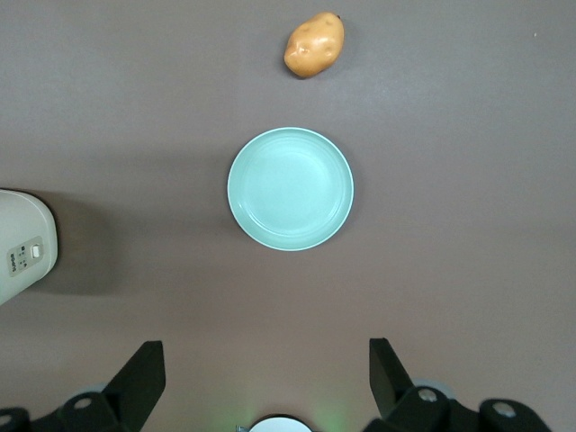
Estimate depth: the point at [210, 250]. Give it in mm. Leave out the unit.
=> 603
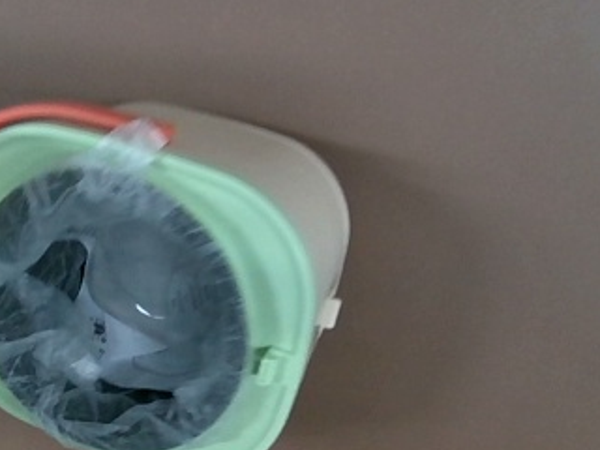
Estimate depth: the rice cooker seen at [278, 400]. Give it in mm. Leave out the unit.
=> 319
